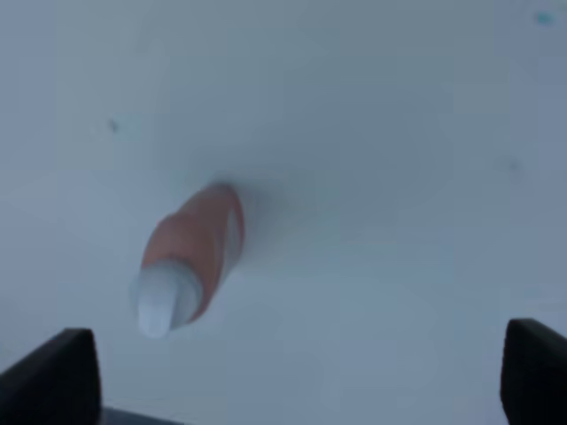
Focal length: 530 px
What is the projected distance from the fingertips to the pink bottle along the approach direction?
8.8 cm forward.
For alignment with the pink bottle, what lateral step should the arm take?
4.5 cm left.
